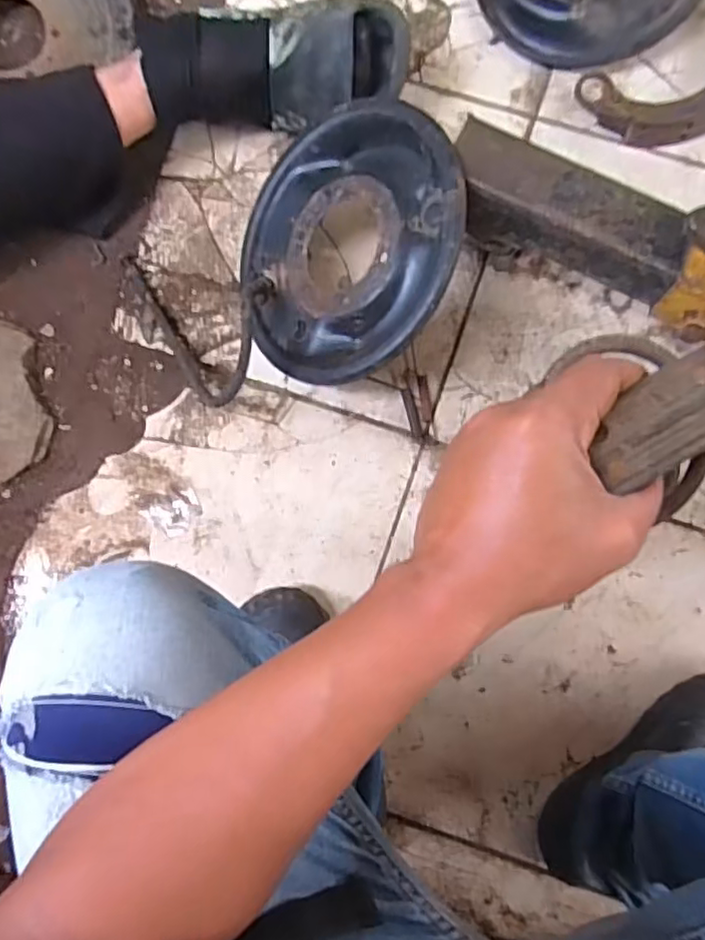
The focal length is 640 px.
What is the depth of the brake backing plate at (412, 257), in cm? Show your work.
Edge pixels: (352, 104), (352, 382)
Physical size ≈ 28.6 cm
Size in the image = 382 − 104 = 278 px
Depth = focal length × physical size ÷ size in the image = 640 × 28.6 ÷ 278 = 65.8 cm
